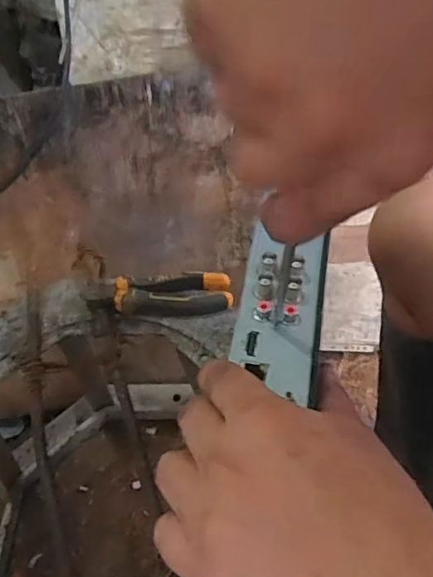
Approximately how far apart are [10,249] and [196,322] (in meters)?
0.379

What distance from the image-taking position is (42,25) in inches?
36.41

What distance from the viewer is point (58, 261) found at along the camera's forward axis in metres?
0.820

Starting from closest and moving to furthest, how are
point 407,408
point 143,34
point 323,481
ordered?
point 323,481 → point 407,408 → point 143,34

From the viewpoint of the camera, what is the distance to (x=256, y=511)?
0.193m

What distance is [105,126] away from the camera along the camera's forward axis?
74.4cm

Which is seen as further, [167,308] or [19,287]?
[19,287]

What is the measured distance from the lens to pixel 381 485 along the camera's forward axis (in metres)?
0.194

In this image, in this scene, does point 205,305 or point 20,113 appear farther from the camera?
point 20,113

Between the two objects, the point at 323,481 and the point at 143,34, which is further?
the point at 143,34

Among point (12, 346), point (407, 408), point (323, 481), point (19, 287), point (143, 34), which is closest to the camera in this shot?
point (323, 481)

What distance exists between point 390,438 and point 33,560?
1.711ft

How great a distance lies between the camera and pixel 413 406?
69.1 cm

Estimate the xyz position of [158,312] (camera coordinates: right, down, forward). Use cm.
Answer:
(-6.1, 2.6, 56.7)

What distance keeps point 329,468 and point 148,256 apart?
0.642m

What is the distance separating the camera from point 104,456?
2.782 feet

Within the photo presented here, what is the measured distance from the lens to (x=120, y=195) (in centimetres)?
78.6

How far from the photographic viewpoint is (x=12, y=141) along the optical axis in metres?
0.736

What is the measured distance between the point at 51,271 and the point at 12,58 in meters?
0.438

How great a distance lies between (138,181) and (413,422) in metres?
0.491

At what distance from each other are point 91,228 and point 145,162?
0.401 ft

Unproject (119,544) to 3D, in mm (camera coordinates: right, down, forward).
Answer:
(-134, 356, 745)

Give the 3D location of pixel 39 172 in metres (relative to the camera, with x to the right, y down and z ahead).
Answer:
(-0.244, -0.160, 0.756)
